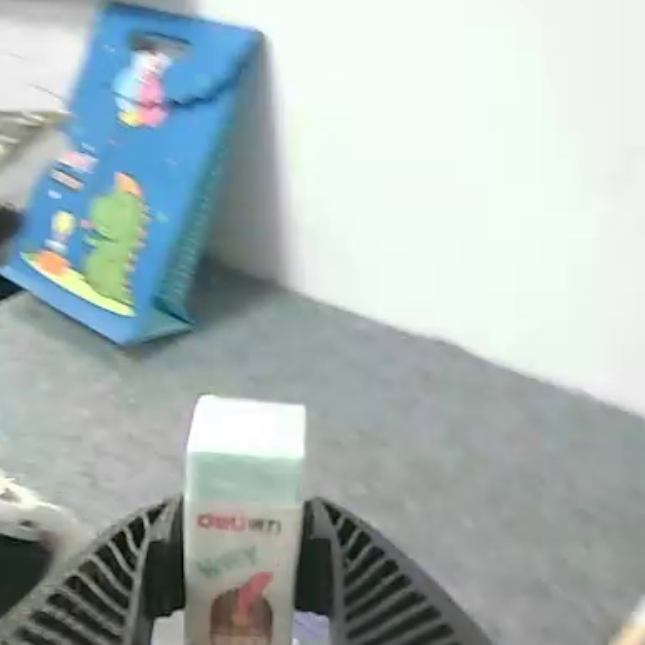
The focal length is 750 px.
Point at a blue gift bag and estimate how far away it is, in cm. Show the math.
Location: (134, 172)
Edges: (87, 326), (167, 12)
Size in pixels = √((167 − 87)² + (326 − 12)²) = 324 px
Actual size ≈ 26.2 cm
Distance = focal length × actual size ÷ size in pixels = 750 × 26.2 ÷ 324 = 60.6 cm
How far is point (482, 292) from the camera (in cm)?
56.5
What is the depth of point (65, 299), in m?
0.652
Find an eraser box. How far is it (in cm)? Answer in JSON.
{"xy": [244, 624], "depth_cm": 12.0}
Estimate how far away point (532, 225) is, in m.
0.512
